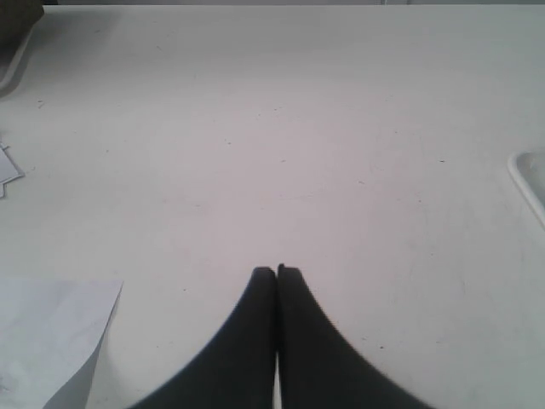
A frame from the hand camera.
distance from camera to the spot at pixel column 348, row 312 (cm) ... 26.3
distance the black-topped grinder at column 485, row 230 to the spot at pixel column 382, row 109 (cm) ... Not in the image
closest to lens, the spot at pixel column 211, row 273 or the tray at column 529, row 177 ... spot at pixel column 211, row 273
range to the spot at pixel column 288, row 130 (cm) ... 41.0
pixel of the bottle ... No bottle in this image
